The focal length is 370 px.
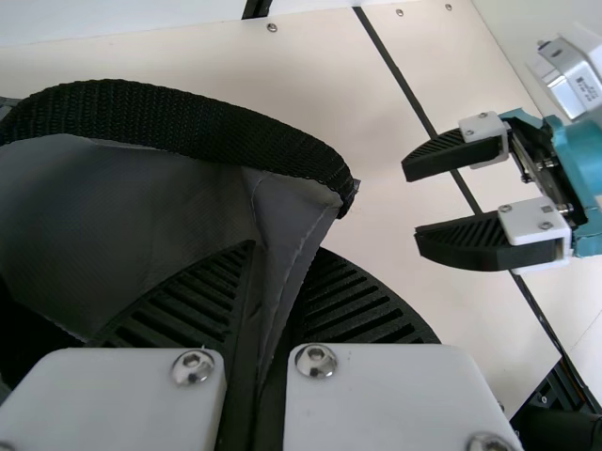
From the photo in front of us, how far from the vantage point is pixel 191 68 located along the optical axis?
16.44 inches

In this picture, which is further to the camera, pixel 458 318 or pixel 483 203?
pixel 483 203

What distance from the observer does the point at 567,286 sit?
567 mm

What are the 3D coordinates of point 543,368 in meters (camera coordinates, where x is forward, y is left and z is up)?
(0.494, -0.329, -0.202)

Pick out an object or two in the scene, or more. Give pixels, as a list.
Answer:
- black handle strap [179, 117]

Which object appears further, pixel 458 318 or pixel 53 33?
pixel 458 318

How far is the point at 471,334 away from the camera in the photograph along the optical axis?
46.2 cm

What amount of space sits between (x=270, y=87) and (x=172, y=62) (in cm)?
11.6

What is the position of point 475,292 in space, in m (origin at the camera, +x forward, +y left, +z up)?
(0.486, -0.232, -0.097)

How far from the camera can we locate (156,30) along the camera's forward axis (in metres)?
0.414

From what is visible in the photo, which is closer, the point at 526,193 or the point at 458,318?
the point at 458,318

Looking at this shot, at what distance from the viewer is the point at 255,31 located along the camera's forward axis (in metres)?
0.473

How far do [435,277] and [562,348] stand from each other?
0.786 ft

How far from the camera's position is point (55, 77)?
0.353 m

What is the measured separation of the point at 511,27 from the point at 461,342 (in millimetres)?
595

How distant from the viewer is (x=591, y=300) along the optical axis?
580mm

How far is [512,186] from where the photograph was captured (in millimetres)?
587

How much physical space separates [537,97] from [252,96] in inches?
22.29
